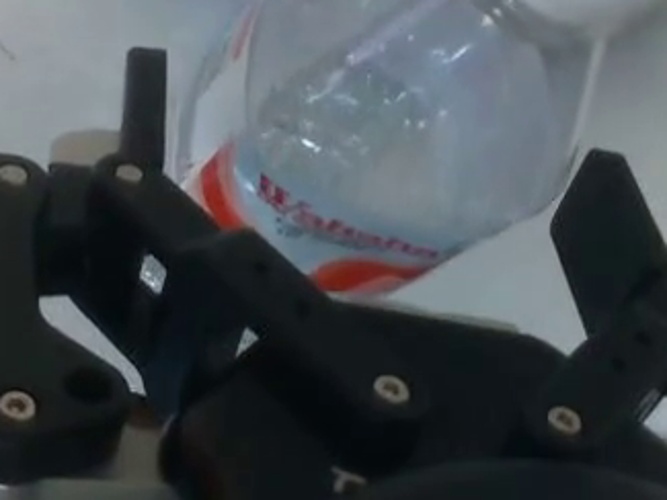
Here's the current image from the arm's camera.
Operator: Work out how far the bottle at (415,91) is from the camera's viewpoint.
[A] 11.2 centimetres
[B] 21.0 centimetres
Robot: B
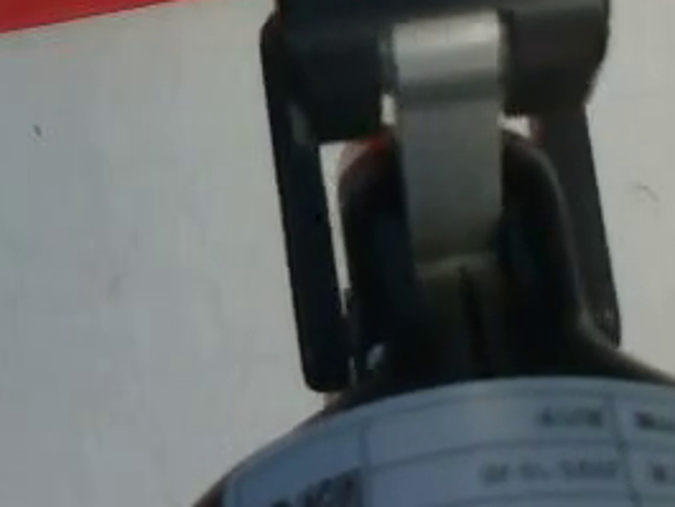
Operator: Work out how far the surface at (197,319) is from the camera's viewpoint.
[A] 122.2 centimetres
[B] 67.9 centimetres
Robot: B
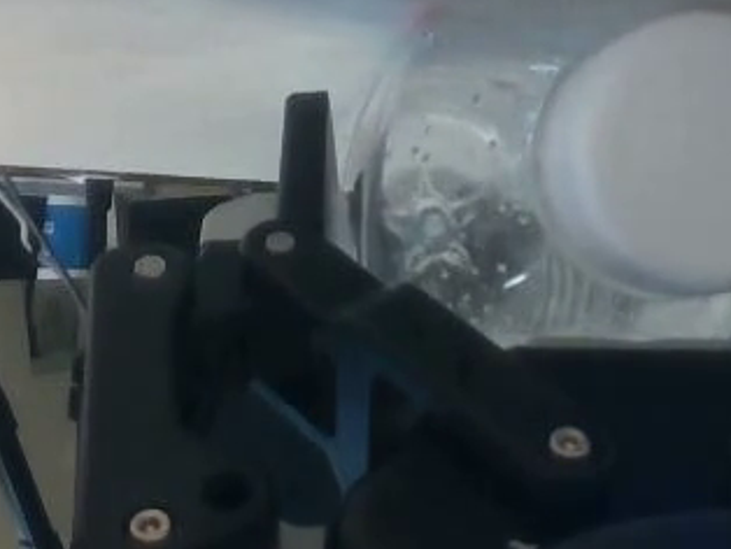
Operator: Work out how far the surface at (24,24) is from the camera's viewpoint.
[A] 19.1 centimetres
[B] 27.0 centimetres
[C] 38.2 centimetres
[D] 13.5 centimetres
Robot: B
